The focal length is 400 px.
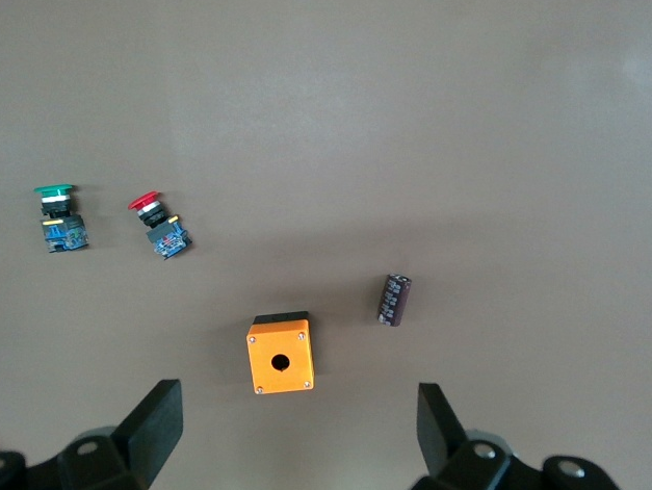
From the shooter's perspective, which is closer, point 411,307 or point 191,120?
point 191,120

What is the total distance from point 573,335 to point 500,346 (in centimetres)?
10.3

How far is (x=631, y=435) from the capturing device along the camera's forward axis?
58.4 centimetres

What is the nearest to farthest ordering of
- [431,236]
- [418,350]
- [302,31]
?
[302,31] → [431,236] → [418,350]

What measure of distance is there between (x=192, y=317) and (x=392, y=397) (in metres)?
0.30

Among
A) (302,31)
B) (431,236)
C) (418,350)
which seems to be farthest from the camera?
(418,350)

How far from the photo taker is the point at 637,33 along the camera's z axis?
471mm

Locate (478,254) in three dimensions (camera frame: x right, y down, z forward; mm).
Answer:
(199, 12, 522)

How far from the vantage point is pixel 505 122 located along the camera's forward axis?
19.22 inches

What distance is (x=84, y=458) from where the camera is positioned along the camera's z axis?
0.10 meters

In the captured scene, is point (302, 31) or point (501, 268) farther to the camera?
point (501, 268)

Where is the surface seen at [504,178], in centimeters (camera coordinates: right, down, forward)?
(22.5, -8.4, 50.2)

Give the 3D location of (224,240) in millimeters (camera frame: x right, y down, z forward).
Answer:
(-129, -5, 512)

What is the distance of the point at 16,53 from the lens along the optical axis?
0.46 metres

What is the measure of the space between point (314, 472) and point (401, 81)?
550 mm

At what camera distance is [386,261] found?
1.711 ft

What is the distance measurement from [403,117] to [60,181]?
1.397ft

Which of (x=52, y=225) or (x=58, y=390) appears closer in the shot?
(x=52, y=225)

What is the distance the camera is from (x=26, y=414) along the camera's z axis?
55.5 cm

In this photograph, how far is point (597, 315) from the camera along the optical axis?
1.784 ft

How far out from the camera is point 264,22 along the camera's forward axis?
1.508 feet

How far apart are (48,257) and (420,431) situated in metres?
0.54

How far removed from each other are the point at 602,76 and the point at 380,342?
43.2 cm
